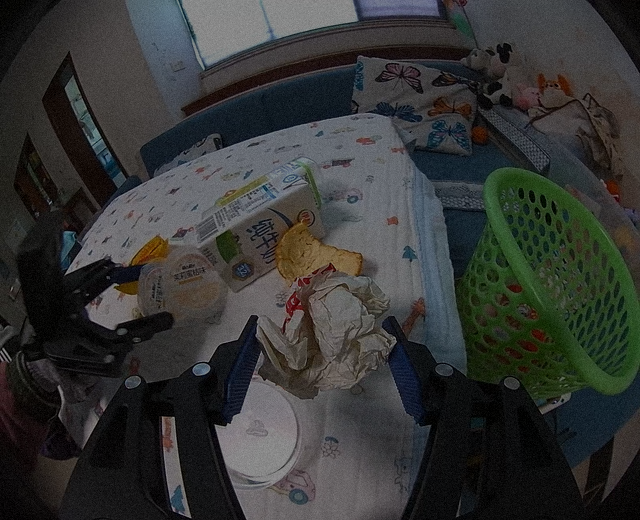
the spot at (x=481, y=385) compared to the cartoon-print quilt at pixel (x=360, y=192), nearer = spot at (x=481, y=385)
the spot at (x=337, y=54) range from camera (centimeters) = 106.7
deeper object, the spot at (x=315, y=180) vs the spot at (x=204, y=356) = spot at (x=315, y=180)
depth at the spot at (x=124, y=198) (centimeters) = 60.5
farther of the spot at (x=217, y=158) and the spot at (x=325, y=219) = spot at (x=217, y=158)
